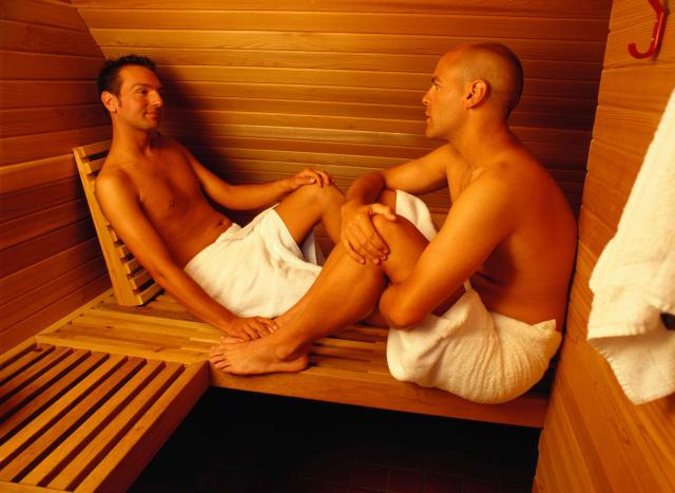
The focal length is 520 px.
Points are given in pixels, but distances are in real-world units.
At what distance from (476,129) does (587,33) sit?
662mm

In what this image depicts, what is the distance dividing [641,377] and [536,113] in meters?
1.60

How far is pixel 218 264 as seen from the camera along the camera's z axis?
2.14 m

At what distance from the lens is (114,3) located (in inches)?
80.4

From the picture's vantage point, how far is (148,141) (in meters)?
2.20

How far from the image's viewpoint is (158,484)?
1867mm

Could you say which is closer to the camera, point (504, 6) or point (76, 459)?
point (76, 459)

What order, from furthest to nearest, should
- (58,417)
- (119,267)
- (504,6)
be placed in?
1. (119,267)
2. (504,6)
3. (58,417)

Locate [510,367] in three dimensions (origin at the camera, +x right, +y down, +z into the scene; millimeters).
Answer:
(497, 348, 1477)

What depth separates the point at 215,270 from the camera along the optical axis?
6.98 ft

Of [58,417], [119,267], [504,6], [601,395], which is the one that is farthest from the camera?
[119,267]

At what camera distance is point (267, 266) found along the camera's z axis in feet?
6.79

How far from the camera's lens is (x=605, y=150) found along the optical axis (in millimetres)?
1307

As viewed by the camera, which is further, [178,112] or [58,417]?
[178,112]

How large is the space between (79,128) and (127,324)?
2.80 feet

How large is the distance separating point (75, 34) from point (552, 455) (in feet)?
7.73

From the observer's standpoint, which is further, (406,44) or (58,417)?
(406,44)

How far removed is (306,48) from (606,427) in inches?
65.7

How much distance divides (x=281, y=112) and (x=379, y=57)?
1.88 ft

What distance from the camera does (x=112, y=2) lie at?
2039mm

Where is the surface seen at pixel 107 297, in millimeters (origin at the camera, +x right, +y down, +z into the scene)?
(-1024, 225, 2289)

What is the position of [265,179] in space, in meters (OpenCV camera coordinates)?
(-0.40, -0.37, 2.86)

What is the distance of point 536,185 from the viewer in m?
1.37
